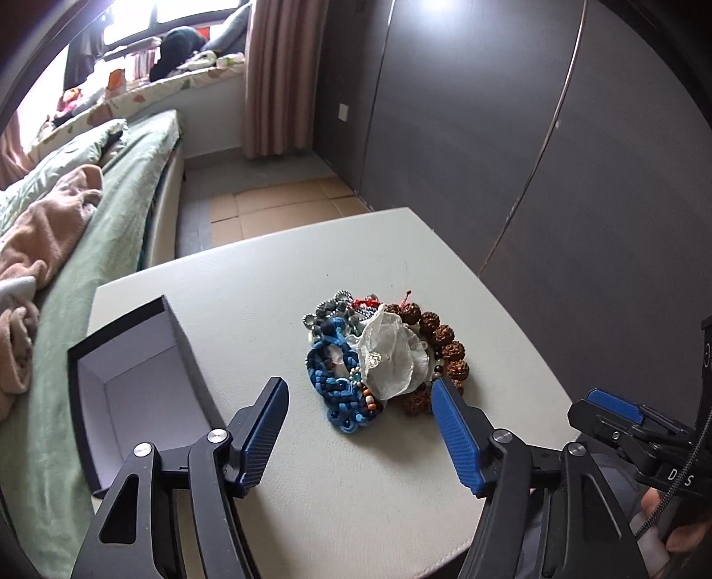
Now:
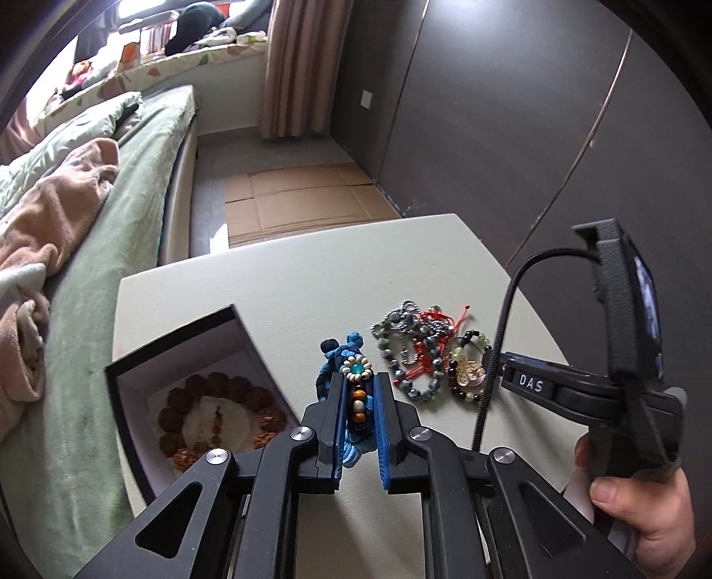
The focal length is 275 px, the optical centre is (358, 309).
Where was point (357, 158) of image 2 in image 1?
[339, 171]
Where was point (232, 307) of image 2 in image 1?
[162, 299]
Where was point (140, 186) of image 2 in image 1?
[120, 208]
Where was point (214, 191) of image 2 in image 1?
[200, 212]
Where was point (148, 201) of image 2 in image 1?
[128, 220]
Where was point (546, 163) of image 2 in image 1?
[515, 153]
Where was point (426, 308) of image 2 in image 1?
[361, 297]
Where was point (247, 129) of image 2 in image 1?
[231, 150]
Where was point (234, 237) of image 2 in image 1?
hidden
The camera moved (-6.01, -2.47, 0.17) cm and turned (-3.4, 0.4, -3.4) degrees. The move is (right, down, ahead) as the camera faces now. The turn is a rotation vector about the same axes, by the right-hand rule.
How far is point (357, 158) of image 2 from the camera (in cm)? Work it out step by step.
Same point in image 1: (339, 171)
Lens distortion: too large to triangulate
Estimated depth ≈ 126.4 cm
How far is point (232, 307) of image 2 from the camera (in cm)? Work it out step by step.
Same point in image 1: (162, 299)
Lens distortion: too large to triangulate
Estimated depth ≈ 15.6 cm
